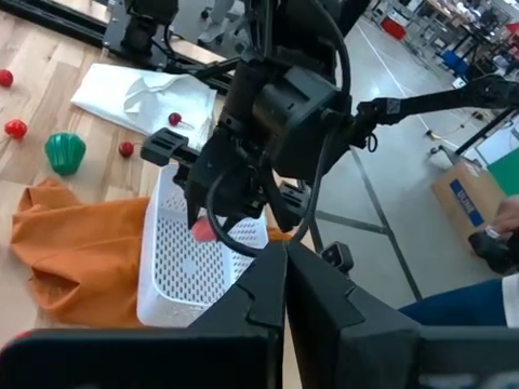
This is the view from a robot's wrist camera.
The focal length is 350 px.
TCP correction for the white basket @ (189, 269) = Left 104 millimetres; down 196 millimetres.
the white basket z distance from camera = 470 millimetres.
